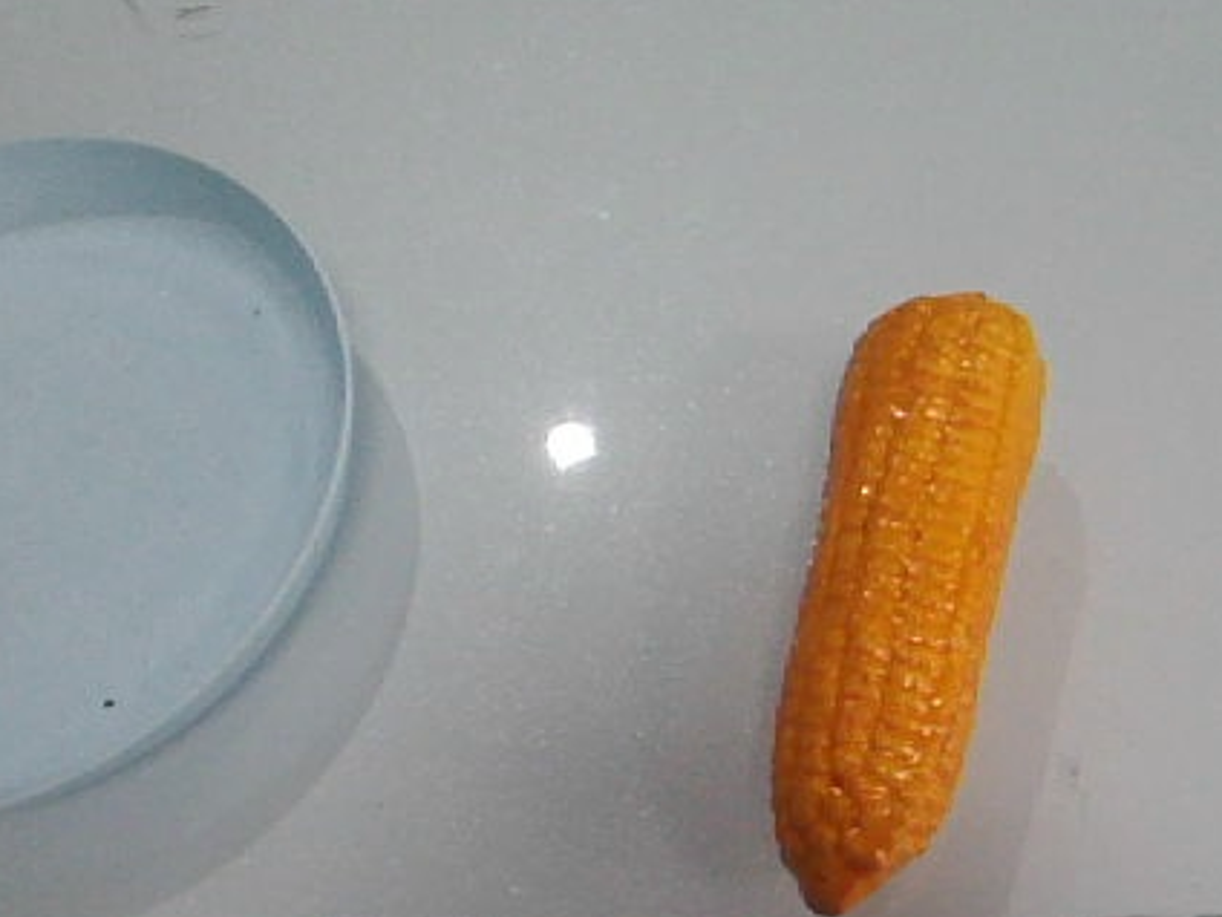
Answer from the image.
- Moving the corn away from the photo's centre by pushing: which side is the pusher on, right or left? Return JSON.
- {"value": "left"}
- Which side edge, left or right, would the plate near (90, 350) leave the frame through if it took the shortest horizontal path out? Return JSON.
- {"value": "left"}
